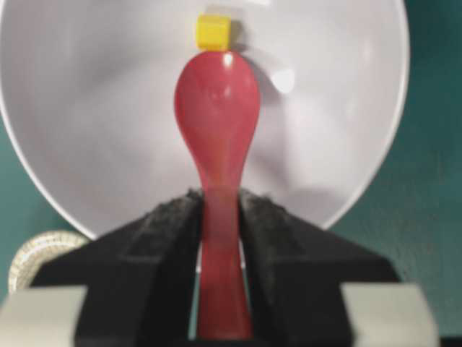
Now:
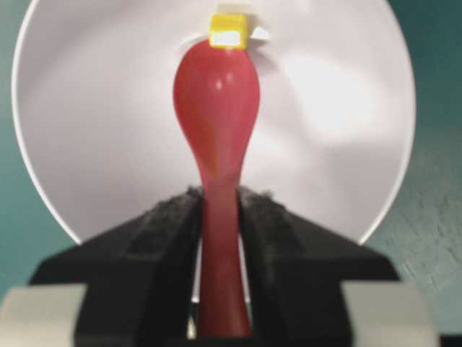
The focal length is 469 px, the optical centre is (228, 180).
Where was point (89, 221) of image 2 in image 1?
[44, 153]
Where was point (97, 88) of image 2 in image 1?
[83, 22]
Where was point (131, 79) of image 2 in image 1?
[119, 24]
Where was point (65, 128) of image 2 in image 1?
[40, 50]
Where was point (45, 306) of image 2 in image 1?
on the gripper
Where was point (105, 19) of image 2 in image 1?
out of view
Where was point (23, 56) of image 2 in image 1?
out of view
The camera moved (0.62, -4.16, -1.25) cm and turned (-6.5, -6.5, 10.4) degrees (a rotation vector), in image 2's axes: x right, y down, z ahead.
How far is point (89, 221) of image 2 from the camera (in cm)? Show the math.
Same point in image 1: (44, 153)
Lens distortion: small
Without the rotation = (44, 153) rotated by (6.5, 6.5, -10.4) degrees = (95, 130)
Disparity in y = 130 − 221 = -91 px
Pixels from centre = 130 − 180 = -50 px
Depth = (focal length × move down − pixels from centre × move ahead) ÷ disparity = (469 × (-4.16) − (-50) × (-1.25)) ÷ (-91) = (-1951.04 − 62.5) ÷ (-91) = -2013.54 ÷ (-91) = 22.1 cm
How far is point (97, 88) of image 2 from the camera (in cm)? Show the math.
Same point in image 1: (83, 22)
Lens distortion: small
Without the rotation = (83, 22) rotated by (6.5, 6.5, -10.4) degrees = (104, -9)
Disparity in y = -9 − 88 = -97 px
Pixels from centre = -9 − 180 = -189 px
Depth = (focal length × move down − pixels from centre × move ahead) ÷ disparity = (469 × (-4.16) − (-189) × (-1.25)) ÷ (-97) = (-1951.04 − 236.25) ÷ (-97) = -2187.29 ÷ (-97) = 22.5 cm
